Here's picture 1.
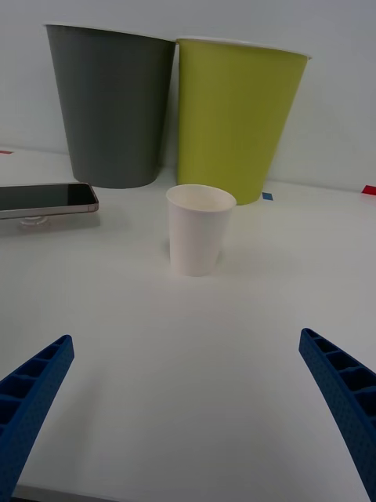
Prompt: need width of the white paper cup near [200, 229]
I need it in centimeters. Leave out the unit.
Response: 5.9

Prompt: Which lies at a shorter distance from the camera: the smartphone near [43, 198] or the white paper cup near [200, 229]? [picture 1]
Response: white paper cup

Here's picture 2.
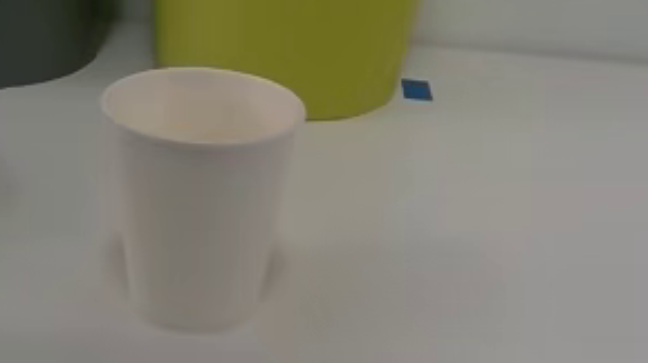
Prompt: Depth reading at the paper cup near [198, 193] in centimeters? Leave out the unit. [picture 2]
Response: 29.1

